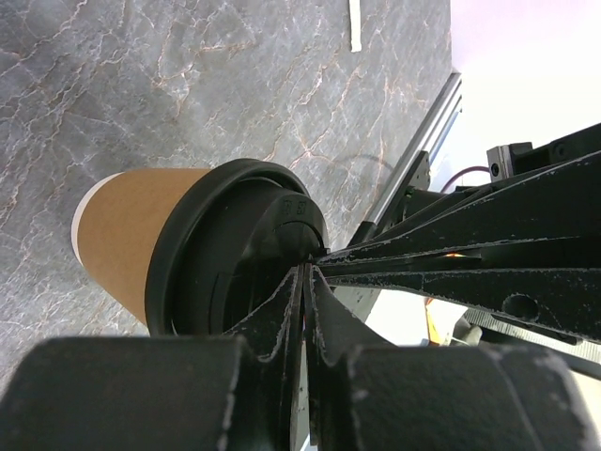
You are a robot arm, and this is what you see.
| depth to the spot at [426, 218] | 0.165m |
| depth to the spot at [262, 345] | 0.073m |
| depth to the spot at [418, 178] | 0.548m |
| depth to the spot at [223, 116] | 0.236m |
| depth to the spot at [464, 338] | 1.659m |
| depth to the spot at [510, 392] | 0.031m |
